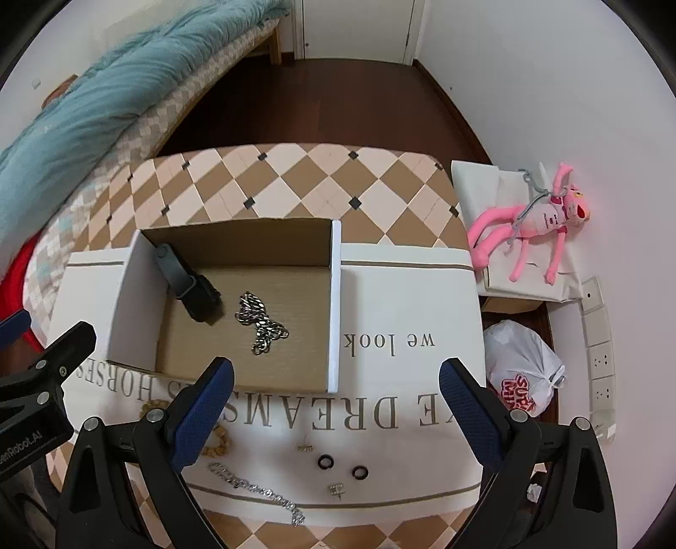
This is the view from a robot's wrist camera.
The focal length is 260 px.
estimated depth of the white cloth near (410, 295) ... 24.1 centimetres
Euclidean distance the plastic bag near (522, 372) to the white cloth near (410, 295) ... 49.3 centimetres
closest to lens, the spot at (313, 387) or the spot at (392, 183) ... the spot at (313, 387)
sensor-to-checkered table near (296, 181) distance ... 29.2 centimetres
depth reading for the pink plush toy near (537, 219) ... 52.1 centimetres
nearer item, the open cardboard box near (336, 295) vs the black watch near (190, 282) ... the open cardboard box
